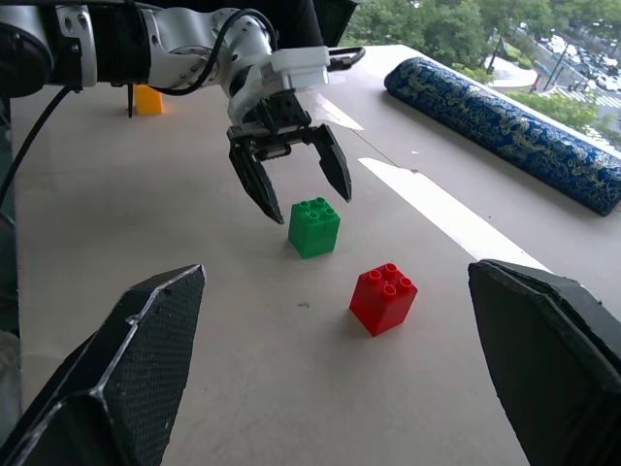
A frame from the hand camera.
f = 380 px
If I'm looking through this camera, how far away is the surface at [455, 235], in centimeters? It's about 37.6 centimeters away.
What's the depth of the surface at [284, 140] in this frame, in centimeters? About 32.9 centimeters from the camera.
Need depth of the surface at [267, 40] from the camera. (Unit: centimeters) Roughly 33.4 centimeters from the viewpoint.
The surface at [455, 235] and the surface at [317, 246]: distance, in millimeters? Straight line: 146 millimeters.
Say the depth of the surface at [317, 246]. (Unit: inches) Approximately 12.8 inches.
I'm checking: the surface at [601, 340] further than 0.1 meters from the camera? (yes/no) no
